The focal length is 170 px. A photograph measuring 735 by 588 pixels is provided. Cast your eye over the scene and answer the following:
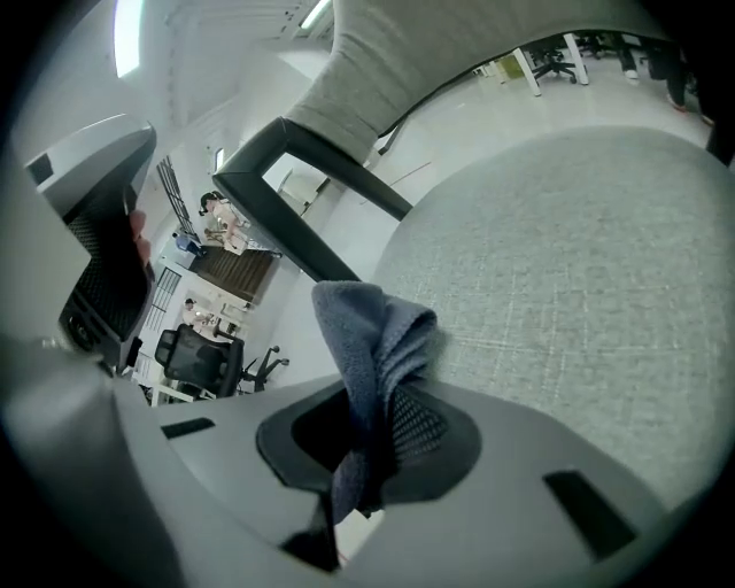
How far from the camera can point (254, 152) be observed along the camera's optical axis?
122mm

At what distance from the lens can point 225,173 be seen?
0.359 feet

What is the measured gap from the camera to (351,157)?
18.5cm

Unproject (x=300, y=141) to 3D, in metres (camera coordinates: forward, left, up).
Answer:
(0.148, 0.078, 0.160)

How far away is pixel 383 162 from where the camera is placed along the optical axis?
2208mm

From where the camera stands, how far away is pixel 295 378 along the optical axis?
1.084m

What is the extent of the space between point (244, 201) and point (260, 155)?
0.052m

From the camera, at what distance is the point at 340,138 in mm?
166

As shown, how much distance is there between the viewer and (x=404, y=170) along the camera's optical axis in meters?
1.544

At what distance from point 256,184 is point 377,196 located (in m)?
0.147

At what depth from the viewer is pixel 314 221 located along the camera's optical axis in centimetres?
259.8

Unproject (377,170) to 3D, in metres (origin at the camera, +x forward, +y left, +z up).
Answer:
(2.177, -0.072, 1.671)

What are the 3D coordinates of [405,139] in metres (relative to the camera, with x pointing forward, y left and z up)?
(2.100, -0.506, 2.234)

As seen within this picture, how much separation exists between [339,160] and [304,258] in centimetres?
13.1

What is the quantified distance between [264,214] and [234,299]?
13.197 ft

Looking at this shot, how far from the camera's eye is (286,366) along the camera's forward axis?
1256 mm
